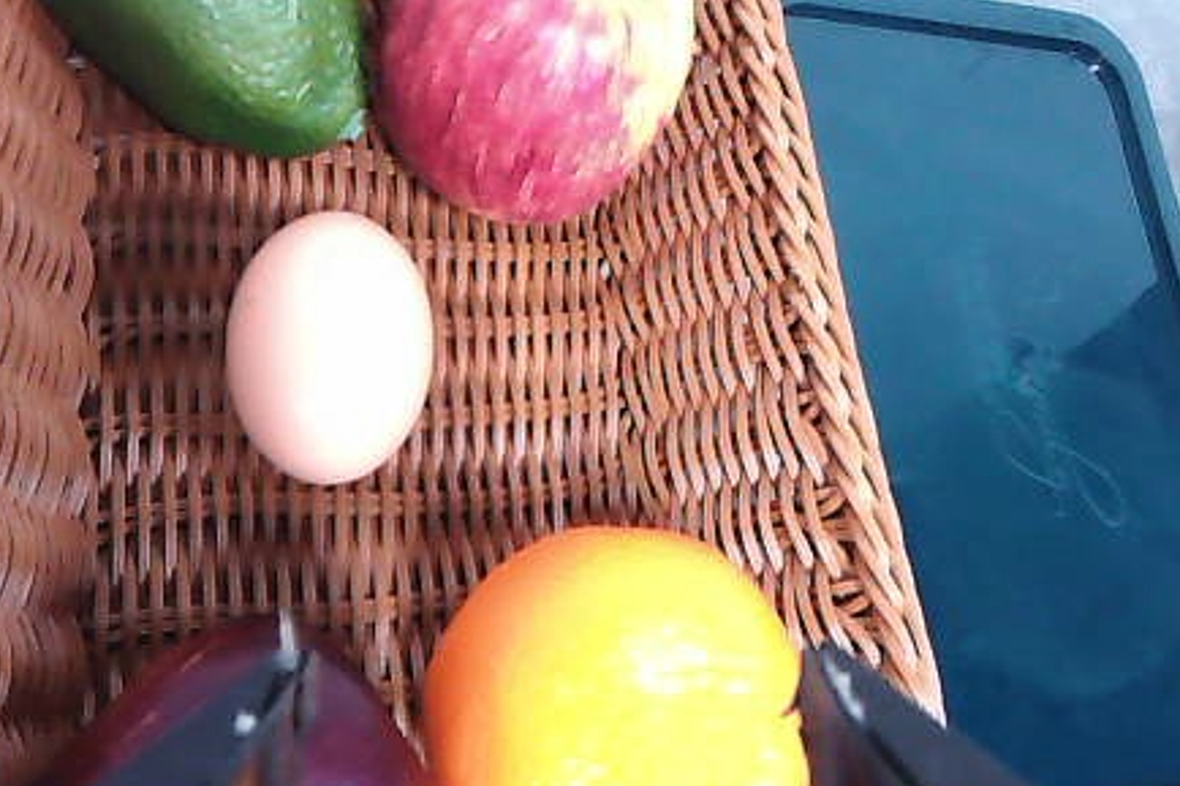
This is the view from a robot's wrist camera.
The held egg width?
Can't see any held egg.

